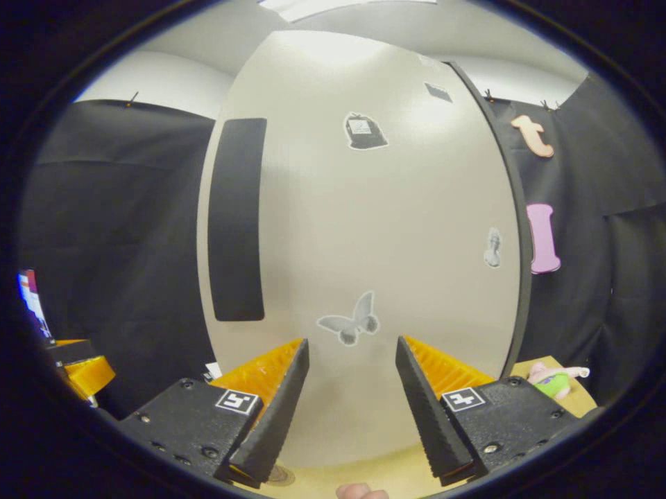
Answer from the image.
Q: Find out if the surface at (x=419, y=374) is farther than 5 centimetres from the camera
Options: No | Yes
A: Yes
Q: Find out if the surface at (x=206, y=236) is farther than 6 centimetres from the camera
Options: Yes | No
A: Yes
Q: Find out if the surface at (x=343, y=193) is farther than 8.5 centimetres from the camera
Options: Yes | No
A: Yes
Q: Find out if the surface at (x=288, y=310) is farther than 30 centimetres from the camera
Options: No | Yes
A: No
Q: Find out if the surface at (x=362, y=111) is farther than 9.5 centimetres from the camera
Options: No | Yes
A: Yes
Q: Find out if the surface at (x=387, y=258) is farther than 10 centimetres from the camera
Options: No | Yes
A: Yes
